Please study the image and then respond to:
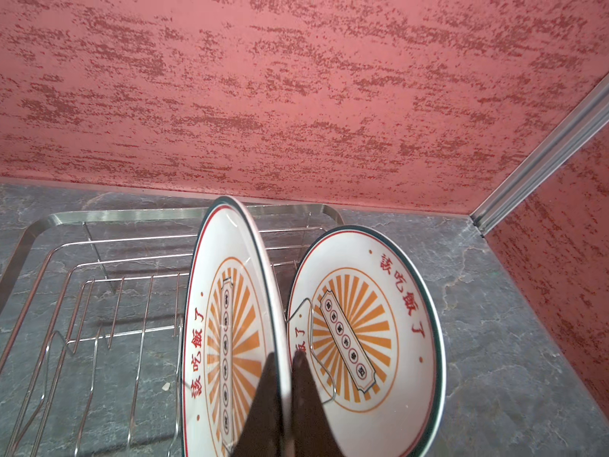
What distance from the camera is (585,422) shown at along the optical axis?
1.138 ft

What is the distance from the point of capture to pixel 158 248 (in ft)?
1.135

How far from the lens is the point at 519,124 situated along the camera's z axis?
0.441 metres

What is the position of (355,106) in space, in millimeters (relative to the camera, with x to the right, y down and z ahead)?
(71, -163, 369)

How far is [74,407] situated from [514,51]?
62.5 centimetres

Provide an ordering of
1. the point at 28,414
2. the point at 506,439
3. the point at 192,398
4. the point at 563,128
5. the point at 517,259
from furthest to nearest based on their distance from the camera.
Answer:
the point at 517,259 → the point at 563,128 → the point at 506,439 → the point at 28,414 → the point at 192,398

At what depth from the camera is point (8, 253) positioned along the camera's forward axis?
29.2cm

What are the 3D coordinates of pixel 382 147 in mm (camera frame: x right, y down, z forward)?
(125, -125, 428)

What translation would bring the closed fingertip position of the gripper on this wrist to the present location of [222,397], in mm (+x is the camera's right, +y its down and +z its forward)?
(-41, 47, 59)

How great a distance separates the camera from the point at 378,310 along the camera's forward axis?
8.52 inches

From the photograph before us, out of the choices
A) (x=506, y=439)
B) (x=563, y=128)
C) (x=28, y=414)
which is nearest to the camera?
(x=28, y=414)

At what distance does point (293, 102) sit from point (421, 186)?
11.79 inches

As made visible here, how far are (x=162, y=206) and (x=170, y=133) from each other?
0.107 metres

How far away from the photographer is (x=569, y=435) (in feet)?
1.093

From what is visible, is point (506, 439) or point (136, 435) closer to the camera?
point (136, 435)

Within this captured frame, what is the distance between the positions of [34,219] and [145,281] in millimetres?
192

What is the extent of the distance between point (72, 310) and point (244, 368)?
0.275 meters

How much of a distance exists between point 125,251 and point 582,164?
71.0cm

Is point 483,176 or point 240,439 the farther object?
point 483,176

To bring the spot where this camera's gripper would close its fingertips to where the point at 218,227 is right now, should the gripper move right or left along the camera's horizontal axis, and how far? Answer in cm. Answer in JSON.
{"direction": "left", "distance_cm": 4.9}

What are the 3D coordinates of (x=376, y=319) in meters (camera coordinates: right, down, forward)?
(0.057, 0.069, 0.217)

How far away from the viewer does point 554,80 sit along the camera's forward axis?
39.2cm

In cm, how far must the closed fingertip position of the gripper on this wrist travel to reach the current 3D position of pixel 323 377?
18.4

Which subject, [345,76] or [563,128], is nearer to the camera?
[345,76]

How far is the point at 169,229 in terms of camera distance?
1.208ft

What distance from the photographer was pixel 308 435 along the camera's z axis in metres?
0.062

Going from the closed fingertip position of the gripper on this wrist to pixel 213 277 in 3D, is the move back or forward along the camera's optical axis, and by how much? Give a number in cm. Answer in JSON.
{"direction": "forward", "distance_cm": 8.7}
